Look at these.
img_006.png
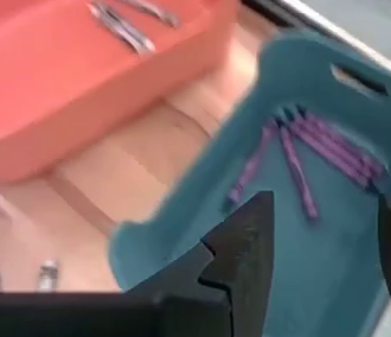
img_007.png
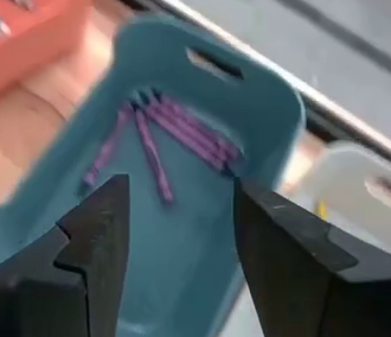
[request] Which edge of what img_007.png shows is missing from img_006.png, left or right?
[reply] right
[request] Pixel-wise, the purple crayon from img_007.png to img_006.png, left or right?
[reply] right
